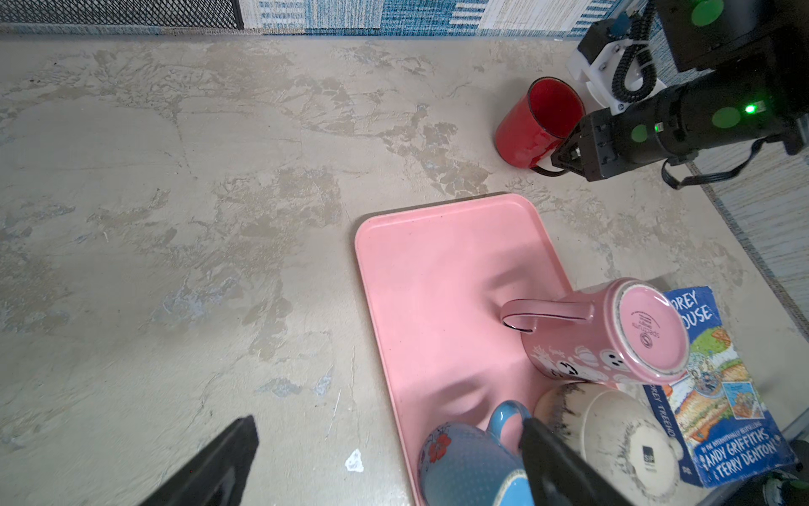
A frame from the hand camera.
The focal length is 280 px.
Would the pink mug get closer to the centre if the camera's view shifted left? Answer: No.
For a person standing where the camera is and facing the same way, which hand, left or right, is farther from the pink mug? Answer: Left.
Which gripper side, right or left, should face away from the handle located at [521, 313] for a sideways push, as the camera sees it? Answer: Left.
